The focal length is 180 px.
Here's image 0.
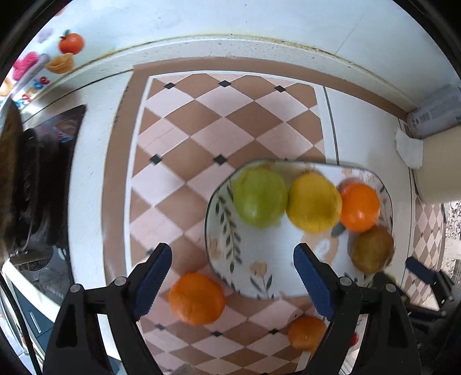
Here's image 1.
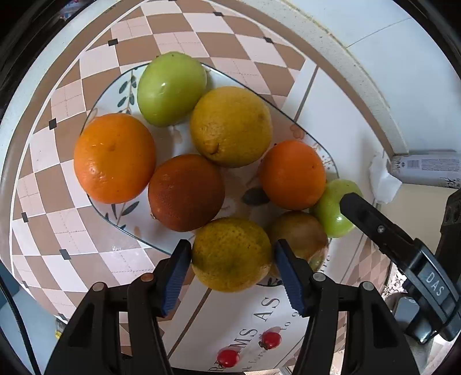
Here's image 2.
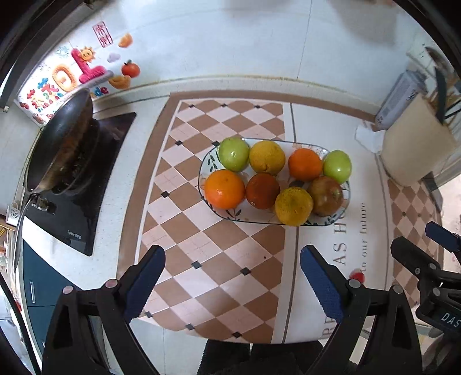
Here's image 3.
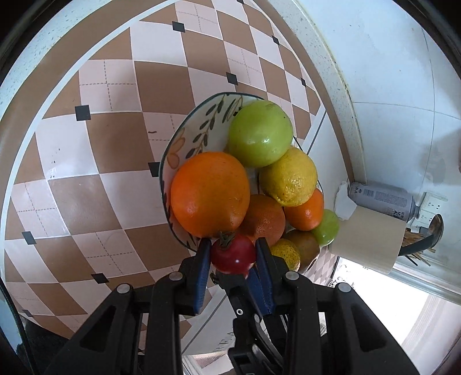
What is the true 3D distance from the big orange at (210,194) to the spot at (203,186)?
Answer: roughly 0.6 cm
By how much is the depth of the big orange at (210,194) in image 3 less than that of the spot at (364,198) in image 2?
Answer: 18.8 cm
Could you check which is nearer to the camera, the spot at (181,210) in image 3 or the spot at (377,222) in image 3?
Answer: the spot at (181,210) in image 3
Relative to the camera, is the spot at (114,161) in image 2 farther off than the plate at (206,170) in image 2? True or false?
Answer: true
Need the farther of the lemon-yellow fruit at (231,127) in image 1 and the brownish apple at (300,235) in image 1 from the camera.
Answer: the brownish apple
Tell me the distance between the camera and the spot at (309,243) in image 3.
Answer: roughly 21.4 cm
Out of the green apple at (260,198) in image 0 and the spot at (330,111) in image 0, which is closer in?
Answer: the green apple at (260,198) in image 0
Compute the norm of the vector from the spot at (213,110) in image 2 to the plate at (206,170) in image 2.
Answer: roughly 17.7 cm
